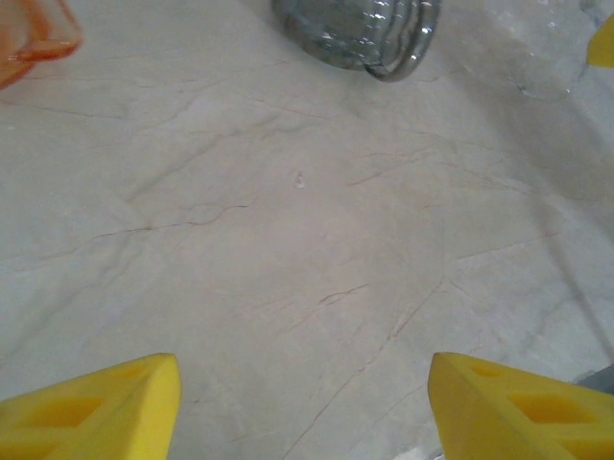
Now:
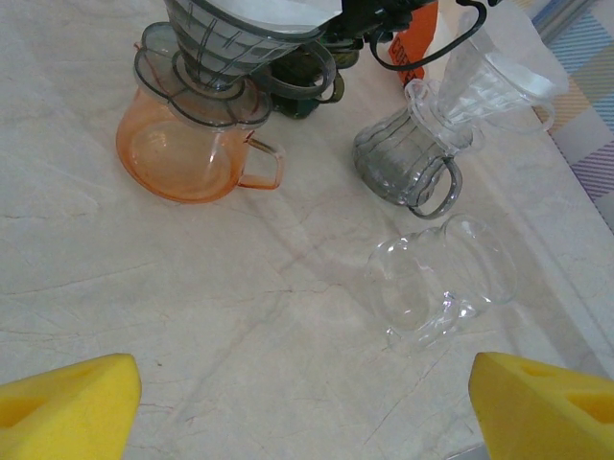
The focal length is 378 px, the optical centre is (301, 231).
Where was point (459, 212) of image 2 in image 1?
[463, 73]
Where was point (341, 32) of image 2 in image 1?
out of view
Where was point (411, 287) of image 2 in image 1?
[374, 196]
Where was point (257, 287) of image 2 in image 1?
[83, 230]
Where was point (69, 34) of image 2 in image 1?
out of view
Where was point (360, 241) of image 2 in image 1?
[285, 134]
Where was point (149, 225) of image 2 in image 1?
out of view
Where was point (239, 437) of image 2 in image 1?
out of view
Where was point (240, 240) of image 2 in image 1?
[54, 156]
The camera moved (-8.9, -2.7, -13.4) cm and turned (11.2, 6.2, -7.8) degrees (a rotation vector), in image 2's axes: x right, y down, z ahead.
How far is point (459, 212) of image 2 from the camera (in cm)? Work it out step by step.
In image 1: (463, 73)
Lens distortion: small
Without the rotation = (463, 73) rotated by (-11.2, -6.2, 7.8) degrees = (423, 177)
Disparity in x = 423 - 459 = -36 px
Pixels from centre = 423 - 301 = 122 px
Depth = (focal length * move right - pixels from centre * move ahead) / disparity = (378 * (-8.9) - 122 * (-13.4)) / (-36) = (-3364.2 - (-1634.8)) / (-36) = -1729.4 / (-36) = 48.0 cm
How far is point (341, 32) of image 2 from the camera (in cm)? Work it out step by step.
In image 1: out of view, so can't triangulate
Depth ≈ 28.2 cm
